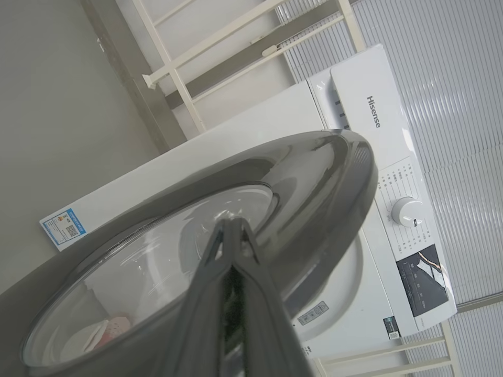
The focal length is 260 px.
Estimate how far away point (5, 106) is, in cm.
61.7
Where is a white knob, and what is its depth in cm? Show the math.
Position in the image: (407, 208)
Opposite edges: (391, 212), (423, 212)
Size in pixels = 423 - 391 = 32 px
Real size ~ 5.4 cm
Distance from the camera = focal length * real size / size in pixels = 260 * 5.4 / 32 = 43.9 cm
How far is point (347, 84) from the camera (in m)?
0.399
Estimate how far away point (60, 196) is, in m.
0.690
